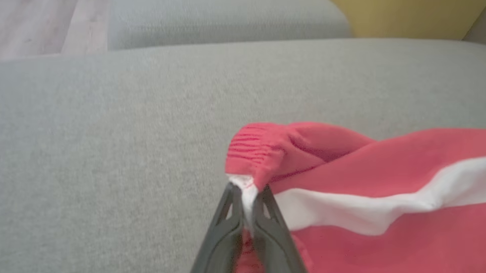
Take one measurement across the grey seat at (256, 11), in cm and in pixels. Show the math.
Actual size ≈ 52.8 cm
Edge pixels: (110, 11), (340, 11)
Apparent size = 340 − 110 = 230 px
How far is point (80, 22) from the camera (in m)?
1.162
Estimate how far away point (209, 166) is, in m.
0.192
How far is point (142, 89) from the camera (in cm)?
24.9
